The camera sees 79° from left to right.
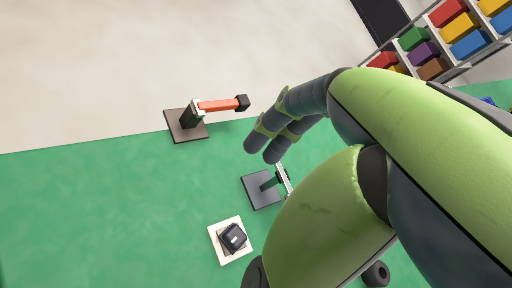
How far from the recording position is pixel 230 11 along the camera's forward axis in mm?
2652

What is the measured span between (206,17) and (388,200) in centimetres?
263.1

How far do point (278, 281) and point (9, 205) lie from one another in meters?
0.735

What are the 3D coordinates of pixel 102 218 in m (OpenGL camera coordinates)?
(-0.345, -0.167, -0.700)

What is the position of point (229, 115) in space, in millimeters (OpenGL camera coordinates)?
(-183, 196, -2147)

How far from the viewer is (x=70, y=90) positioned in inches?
65.27

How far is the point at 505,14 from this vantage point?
2.408 metres

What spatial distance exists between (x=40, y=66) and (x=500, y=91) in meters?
3.428

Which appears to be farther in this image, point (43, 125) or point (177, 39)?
point (177, 39)

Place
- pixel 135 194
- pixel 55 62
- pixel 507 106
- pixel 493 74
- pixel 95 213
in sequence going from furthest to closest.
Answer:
pixel 493 74, pixel 507 106, pixel 55 62, pixel 135 194, pixel 95 213

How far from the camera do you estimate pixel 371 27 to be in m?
3.855

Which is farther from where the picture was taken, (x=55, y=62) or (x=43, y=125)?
(x=55, y=62)

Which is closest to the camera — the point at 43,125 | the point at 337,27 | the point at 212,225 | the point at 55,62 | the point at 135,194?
the point at 135,194

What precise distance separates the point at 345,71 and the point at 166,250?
72.5 cm

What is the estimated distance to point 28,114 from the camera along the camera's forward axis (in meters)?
1.503

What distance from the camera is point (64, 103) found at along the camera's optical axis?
5.291 ft

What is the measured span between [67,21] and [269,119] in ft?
6.870

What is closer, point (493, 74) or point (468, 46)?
point (468, 46)

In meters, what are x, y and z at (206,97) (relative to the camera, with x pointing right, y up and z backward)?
(-0.335, 0.315, -2.112)

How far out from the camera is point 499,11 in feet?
8.270

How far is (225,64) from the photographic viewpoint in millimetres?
2343

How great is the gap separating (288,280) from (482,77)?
5.884 metres

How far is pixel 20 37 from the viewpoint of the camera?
1644mm
